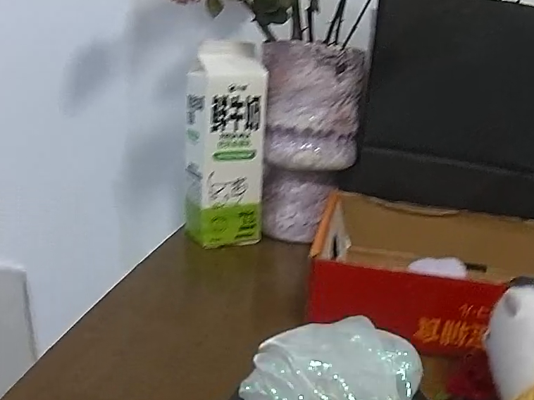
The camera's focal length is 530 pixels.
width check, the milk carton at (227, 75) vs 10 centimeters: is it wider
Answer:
No
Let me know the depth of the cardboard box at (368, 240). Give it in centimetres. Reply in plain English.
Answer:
The image puts the cardboard box at (368, 240) at a depth of 61.9 centimeters.
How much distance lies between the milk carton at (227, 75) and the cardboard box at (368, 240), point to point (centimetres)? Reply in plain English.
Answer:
From the milk carton at (227, 75) to the cardboard box at (368, 240) it is 24.9 centimeters.
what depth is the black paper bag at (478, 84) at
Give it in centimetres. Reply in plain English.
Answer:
The estimated depth of the black paper bag at (478, 84) from the camera is 55.8 centimeters.
